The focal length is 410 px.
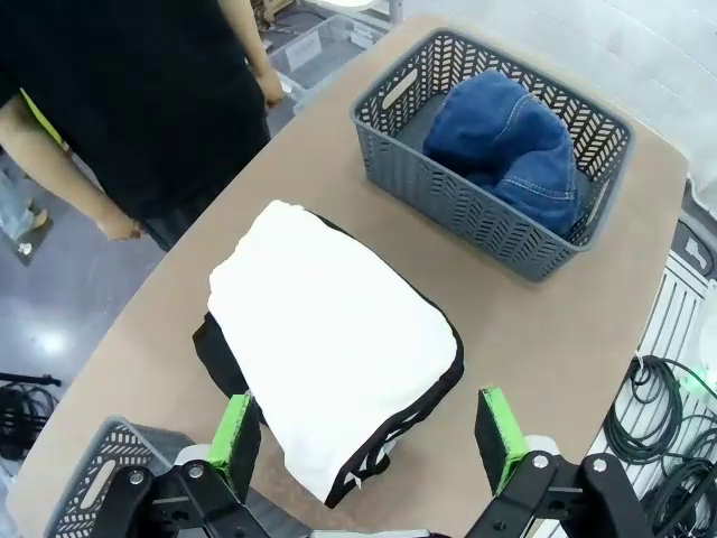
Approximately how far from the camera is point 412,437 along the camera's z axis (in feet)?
1.393

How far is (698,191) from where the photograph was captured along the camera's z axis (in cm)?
134.7

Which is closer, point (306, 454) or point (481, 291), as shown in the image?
point (306, 454)

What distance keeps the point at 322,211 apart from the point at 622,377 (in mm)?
451

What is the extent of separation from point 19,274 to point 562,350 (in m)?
2.301

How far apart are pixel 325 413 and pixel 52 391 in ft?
5.493

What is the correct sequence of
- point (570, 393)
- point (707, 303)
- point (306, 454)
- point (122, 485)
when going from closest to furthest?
1. point (122, 485)
2. point (306, 454)
3. point (570, 393)
4. point (707, 303)

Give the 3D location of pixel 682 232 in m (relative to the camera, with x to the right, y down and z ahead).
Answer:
(1.484, -0.181, 1.415)

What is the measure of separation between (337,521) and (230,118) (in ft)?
2.129

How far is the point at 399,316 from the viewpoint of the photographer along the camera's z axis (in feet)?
1.202

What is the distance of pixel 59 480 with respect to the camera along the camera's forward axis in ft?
1.370

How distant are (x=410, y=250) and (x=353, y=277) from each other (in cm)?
14.5

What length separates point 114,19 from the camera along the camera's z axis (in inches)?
15.46

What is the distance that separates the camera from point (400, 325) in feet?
1.193

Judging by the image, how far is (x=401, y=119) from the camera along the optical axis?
0.552 metres

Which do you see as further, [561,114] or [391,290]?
[561,114]

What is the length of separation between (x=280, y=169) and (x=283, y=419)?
0.354 meters

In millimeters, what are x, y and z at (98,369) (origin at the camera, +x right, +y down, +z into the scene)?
(-363, 136, 476)

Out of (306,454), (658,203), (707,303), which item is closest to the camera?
(306,454)

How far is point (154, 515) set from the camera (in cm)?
8.4

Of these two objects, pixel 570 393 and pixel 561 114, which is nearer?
pixel 570 393

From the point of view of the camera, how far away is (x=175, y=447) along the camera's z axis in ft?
1.219

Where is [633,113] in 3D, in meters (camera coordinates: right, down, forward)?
(1.238, -0.710, 1.418)
